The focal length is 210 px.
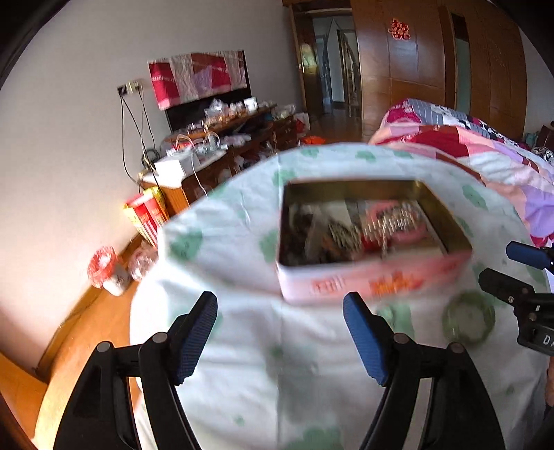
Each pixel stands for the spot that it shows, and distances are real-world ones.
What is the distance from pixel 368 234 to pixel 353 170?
0.180 meters

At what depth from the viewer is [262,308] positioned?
18.7 centimetres

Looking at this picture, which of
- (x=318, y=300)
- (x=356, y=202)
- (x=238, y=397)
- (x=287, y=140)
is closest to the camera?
(x=238, y=397)

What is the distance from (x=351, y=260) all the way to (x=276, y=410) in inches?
5.99

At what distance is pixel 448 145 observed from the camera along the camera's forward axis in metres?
0.558

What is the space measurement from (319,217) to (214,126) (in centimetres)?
124.4

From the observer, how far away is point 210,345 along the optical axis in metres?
0.157

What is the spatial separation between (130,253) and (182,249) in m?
1.270

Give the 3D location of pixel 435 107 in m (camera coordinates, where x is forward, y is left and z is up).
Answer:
(1.111, -1.245, 1.042)

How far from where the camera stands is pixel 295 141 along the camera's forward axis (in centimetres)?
200.9

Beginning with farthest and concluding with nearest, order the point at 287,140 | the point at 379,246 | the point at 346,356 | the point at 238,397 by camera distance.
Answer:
the point at 287,140 > the point at 379,246 > the point at 346,356 > the point at 238,397

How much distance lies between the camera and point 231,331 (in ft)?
0.552

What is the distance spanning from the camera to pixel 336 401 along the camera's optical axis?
0.382ft

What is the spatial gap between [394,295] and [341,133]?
9.598 ft

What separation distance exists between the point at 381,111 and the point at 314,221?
3.096 m

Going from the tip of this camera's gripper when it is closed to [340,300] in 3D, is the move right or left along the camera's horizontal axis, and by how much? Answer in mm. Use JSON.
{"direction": "right", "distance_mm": 56}

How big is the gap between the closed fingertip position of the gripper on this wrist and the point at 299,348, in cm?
6.2

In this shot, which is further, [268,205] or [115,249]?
[115,249]

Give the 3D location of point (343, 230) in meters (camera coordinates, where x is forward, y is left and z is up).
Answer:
(0.238, -0.074, 0.009)

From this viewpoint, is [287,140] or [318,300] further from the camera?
[287,140]

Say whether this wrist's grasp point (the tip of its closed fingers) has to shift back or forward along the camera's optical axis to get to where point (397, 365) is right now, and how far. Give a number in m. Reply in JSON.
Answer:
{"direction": "back", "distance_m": 0.074}

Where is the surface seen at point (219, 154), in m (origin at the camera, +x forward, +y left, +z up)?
(1.113, 0.339, 0.478)

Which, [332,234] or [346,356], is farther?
[332,234]

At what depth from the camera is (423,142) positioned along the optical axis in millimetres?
628

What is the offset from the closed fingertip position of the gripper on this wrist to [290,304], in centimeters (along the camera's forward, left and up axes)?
(5.8, -1.0, -2.6)

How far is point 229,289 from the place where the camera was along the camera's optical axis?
19.9 centimetres

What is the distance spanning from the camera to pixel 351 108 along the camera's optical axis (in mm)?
3519
